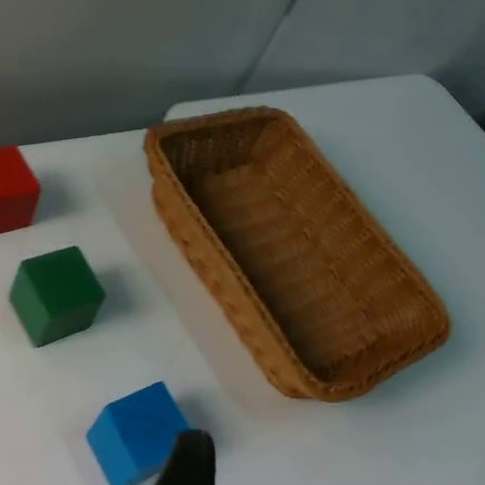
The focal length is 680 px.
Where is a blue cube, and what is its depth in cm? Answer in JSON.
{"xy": [135, 429], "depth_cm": 45.3}
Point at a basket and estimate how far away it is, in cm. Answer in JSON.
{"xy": [333, 311], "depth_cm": 65.6}
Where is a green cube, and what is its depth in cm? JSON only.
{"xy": [56, 292], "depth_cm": 49.7}
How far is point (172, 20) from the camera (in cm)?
69.7
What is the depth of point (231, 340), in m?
0.60
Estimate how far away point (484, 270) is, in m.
0.80
